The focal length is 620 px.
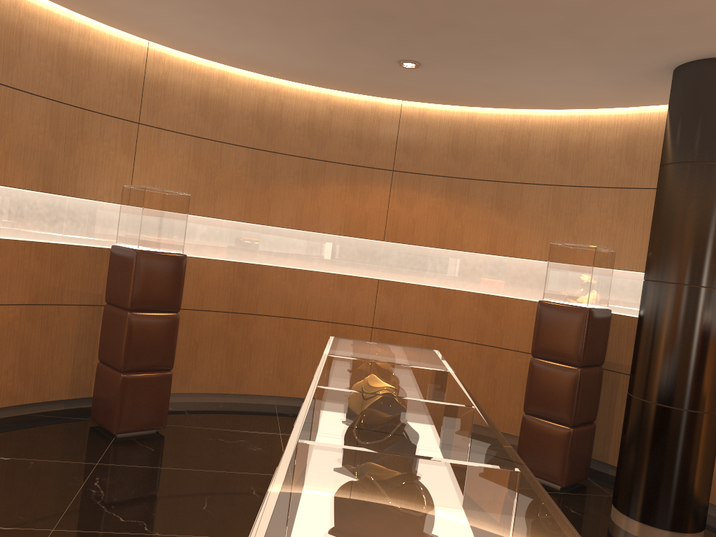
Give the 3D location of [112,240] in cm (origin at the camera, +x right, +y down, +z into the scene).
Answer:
(-219, -25, 554)

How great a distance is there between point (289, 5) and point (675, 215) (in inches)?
119

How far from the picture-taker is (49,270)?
203 inches

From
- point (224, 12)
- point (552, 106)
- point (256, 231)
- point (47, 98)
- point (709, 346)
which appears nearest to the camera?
point (709, 346)

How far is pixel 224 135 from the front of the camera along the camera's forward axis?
608cm

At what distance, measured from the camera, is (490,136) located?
6324mm

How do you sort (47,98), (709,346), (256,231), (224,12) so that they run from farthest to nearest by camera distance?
(256,231) → (47,98) → (224,12) → (709,346)

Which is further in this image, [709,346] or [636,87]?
[636,87]

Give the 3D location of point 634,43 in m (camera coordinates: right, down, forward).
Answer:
(1.83, -1.49, 4.10)

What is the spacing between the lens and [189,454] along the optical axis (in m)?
4.76

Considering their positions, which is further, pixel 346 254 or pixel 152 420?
pixel 346 254

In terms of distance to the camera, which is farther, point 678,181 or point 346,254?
point 346,254

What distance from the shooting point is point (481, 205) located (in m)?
6.34

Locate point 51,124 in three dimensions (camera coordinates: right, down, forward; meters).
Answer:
(-2.47, -1.16, 5.01)

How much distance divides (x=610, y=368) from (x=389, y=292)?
2.25 m

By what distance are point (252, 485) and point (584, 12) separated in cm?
375

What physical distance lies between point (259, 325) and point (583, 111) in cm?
382

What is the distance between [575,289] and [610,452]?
1.65 metres

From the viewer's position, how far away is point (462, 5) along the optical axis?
3871mm

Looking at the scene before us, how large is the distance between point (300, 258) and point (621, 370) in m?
3.26

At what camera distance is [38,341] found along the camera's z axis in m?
5.14

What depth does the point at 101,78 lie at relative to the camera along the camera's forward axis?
5301 millimetres

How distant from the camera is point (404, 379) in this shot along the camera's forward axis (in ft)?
8.08
